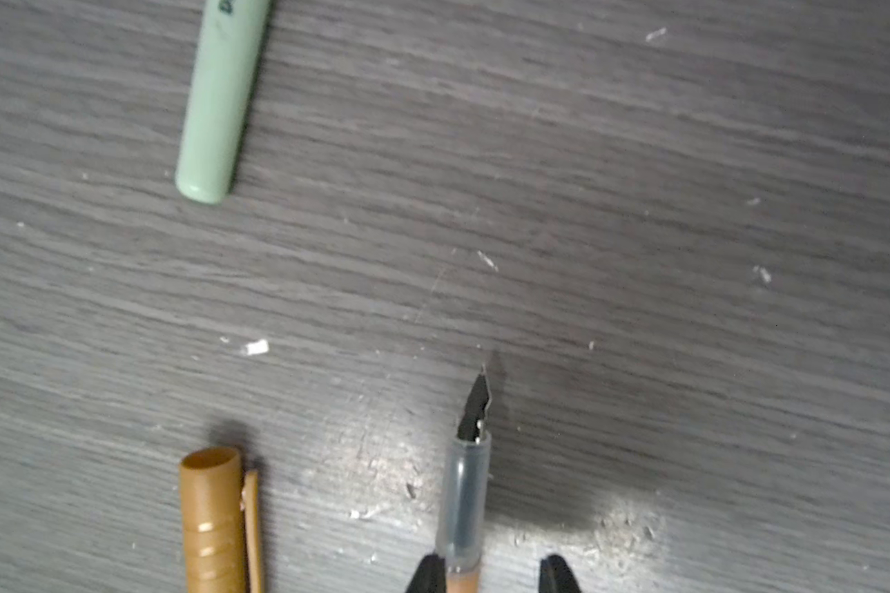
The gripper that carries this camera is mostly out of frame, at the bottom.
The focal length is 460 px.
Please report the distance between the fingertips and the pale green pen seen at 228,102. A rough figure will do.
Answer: Around 11 cm, I'd say.
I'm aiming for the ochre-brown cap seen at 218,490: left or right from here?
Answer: The answer is left.
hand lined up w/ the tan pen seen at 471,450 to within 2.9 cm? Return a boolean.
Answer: true
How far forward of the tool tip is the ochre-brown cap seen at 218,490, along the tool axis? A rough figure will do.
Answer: 2 cm forward.
